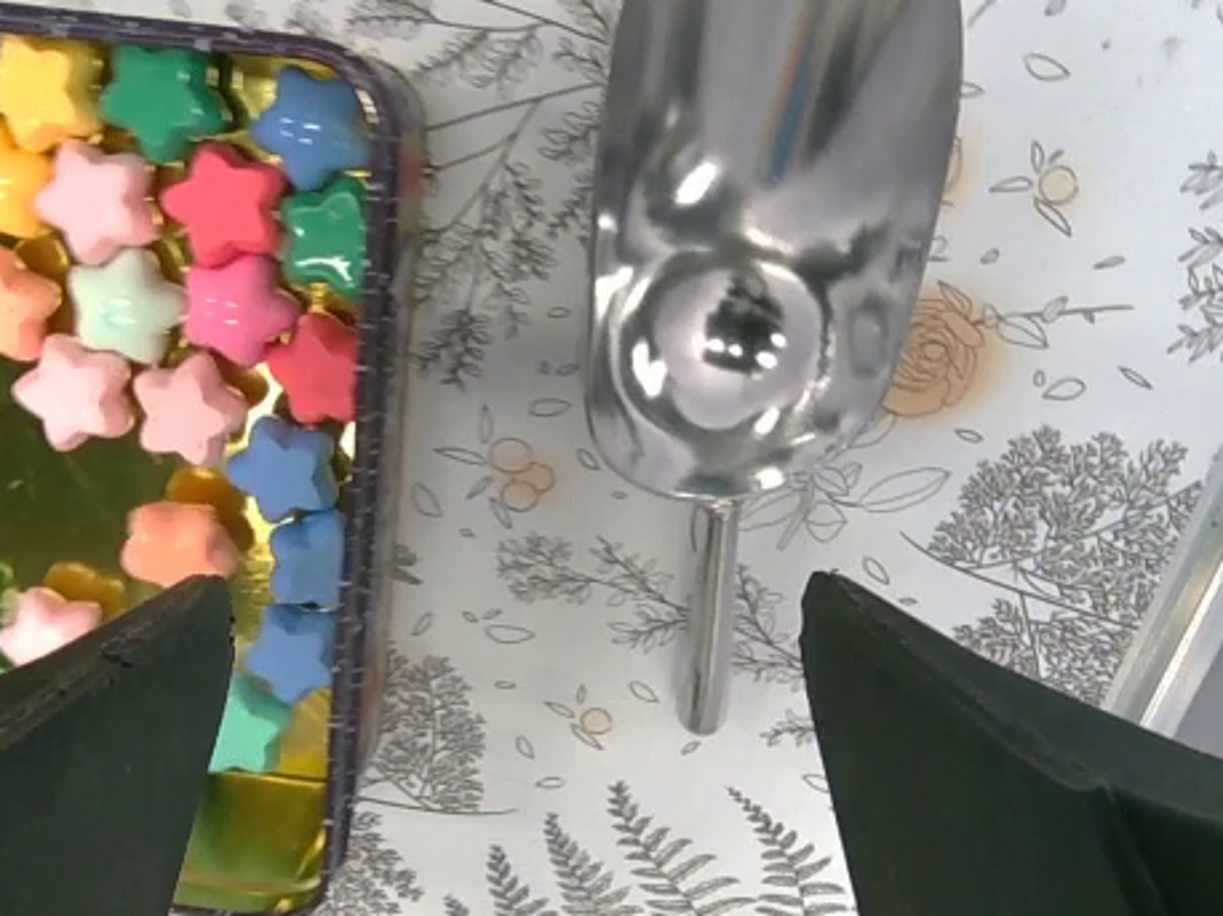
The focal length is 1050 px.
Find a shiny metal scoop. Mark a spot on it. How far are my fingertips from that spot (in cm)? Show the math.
Where the fingertips would meet: pixel (517, 601), depth ≈ 14.9 cm
Shiny metal scoop: pixel (783, 73), depth ≈ 16.0 cm
Ahead = object depth - fingertip depth = 16.0 - 14.9 = 1.1 cm
Right of the fingertips ≈ 4.1 cm
Down from the fingertips ≈ -7.9 cm
Total distance = √(ahead² + right² + down²) = √(1.1² + 4.1² + (-7.9)²) = 9.0 cm
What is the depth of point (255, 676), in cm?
23.7
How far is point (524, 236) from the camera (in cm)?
22.1
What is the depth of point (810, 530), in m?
0.240
